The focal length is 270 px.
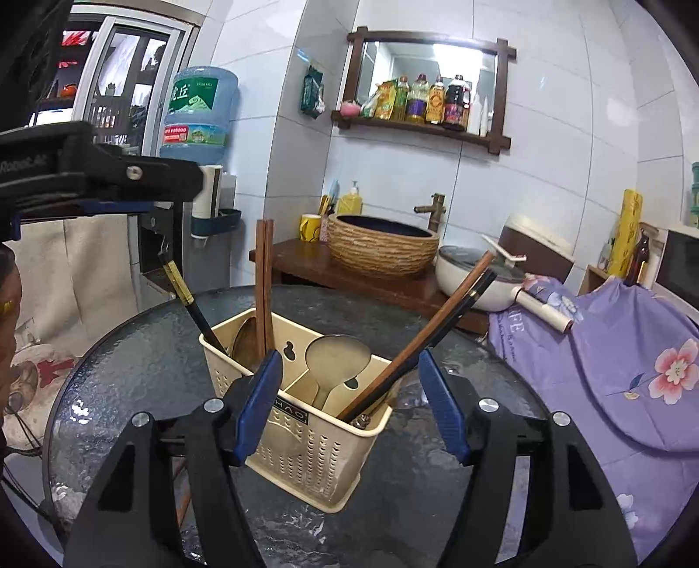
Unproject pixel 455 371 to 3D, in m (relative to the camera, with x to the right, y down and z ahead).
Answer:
(0.192, 0.160, 0.438)

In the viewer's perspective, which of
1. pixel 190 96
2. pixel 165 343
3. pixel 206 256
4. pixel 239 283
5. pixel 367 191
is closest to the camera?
pixel 165 343

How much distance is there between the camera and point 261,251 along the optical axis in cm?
21.4

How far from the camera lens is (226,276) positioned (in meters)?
1.039

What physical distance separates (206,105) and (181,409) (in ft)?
2.969

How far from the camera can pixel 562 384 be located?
45.4 cm

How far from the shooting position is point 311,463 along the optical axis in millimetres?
162

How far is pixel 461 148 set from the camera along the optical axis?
93.6 centimetres

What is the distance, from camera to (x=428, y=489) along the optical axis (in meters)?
0.219

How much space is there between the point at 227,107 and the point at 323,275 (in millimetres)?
720

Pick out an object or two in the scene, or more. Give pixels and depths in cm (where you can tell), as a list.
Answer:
- black chopstick [472,297]: 16.3 cm
- long brown wooden handle [433,328]: 17.2 cm
- pale wooden flat spoon [337,356]

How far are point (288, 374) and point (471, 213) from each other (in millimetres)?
1016

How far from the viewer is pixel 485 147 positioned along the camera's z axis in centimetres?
89.5

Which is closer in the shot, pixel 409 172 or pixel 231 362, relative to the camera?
pixel 231 362

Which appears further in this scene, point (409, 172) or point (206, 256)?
point (409, 172)

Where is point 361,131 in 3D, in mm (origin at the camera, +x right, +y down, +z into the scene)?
(56, -675, 1074)

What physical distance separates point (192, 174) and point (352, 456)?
173 mm

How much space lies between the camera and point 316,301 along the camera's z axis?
61.4 cm
